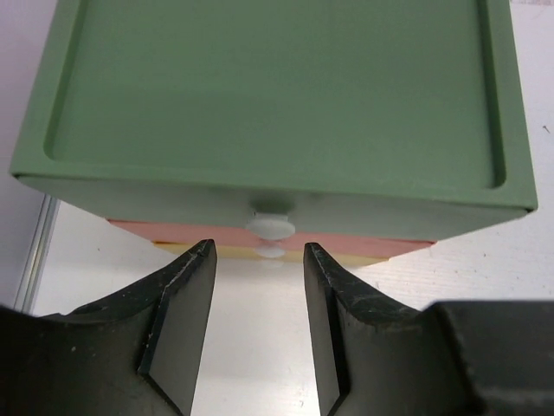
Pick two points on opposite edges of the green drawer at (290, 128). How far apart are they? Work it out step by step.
Real span ≈ 17.9 cm
Edge pixels: (22, 128), (526, 128)
Span in pixels = 526 - 22 = 504 px
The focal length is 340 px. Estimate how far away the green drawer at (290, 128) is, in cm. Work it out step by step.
Distance = focal length · real span / span in pixels = 340 · 17.9 / 504 = 12.1 cm
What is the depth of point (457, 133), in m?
0.12
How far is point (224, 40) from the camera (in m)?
0.13
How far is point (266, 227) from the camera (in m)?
0.14
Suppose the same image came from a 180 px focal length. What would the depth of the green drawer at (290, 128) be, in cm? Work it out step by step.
Distance = focal length · real span / span in pixels = 180 · 17.9 / 504 = 6.4 cm
